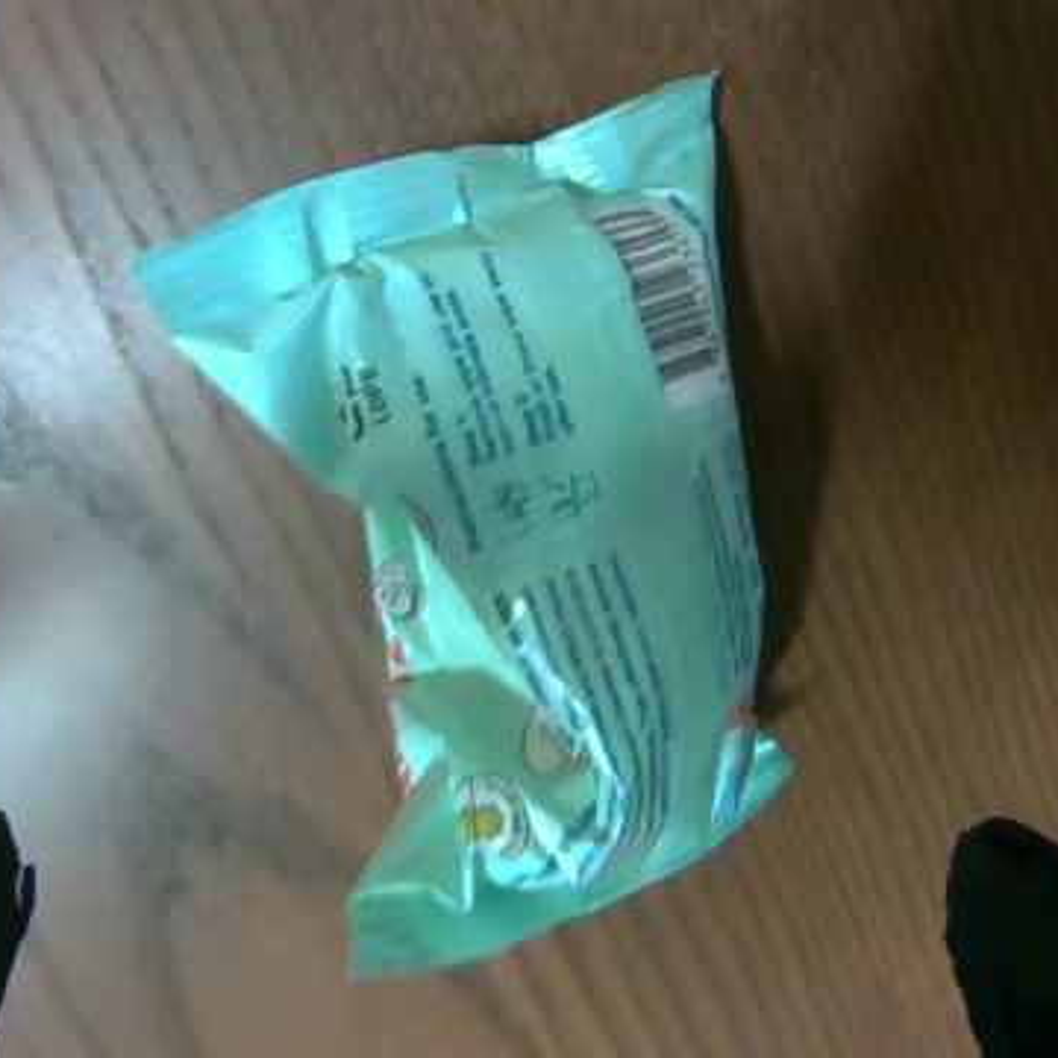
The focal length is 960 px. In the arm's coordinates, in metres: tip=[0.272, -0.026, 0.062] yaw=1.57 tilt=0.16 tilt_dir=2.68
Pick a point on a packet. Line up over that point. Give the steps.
Packet: at (448, 310)
Where the gripper would land: (451, 640)
Error right in the picture ≈ -0.001 m
Error up in the picture ≈ 0.051 m
Picture right, in the arm's axes = (cos(yaw), sin(yaw)) = (cos(1.57), sin(1.57)) = (0.001, 1.000)
Picture up, in the arm's axes = (-sin(yaw), cos(yaw)) = (-1.000, 0.001)
Move = error right × picture right + error up × picture up = -0.001 × (0.001, 1.000) + 0.051 × (-1.000, 0.001) = (-0.051, -0.001) m
New position = tip + move = (0.272, -0.026) + (-0.051, -0.001) = (0.221, -0.027) m
Distance to move = √((-0.051)² + (-0.001)²) = 0.051 m
Already lined up (within 0.02 m)? 0.051 ≥ 0.02, so no
